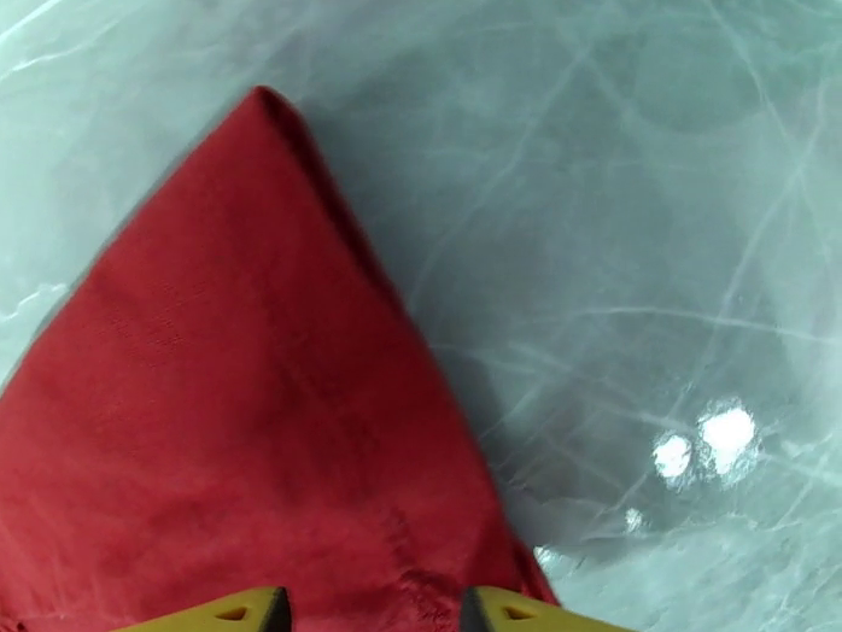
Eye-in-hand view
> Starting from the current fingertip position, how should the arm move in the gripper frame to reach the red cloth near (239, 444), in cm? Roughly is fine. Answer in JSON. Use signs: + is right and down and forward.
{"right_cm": -3, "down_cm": -2, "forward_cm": 3}
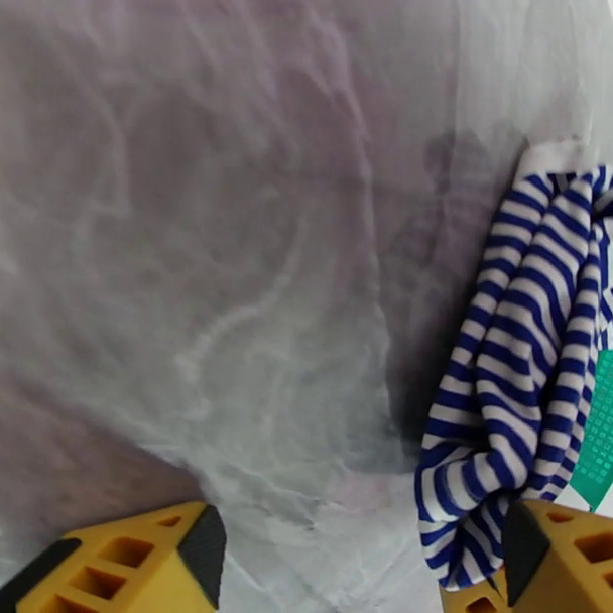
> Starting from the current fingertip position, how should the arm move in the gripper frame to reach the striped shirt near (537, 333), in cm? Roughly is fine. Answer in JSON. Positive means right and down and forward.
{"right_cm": 5, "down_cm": -2, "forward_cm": 5}
